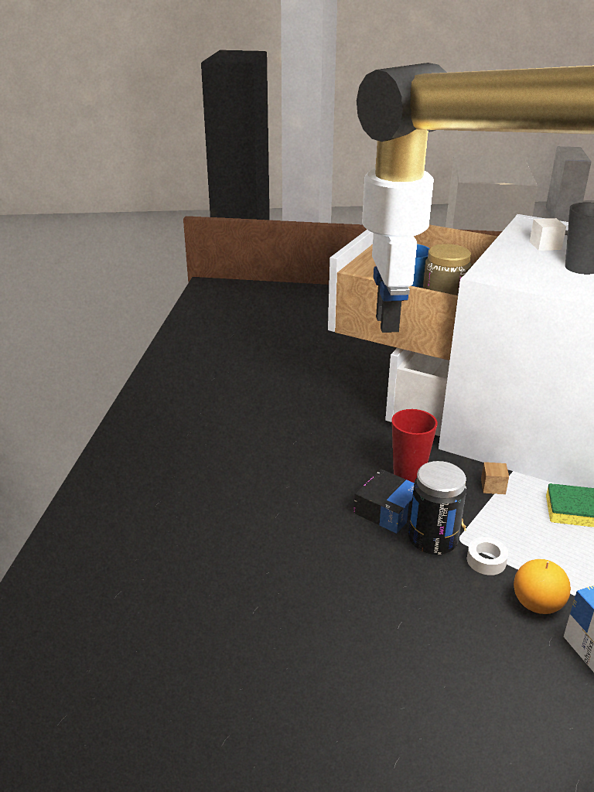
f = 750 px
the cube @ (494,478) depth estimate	43.7 inches
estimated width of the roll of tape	2.0 inches
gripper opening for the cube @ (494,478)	1.5 inches
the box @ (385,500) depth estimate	41.5 inches
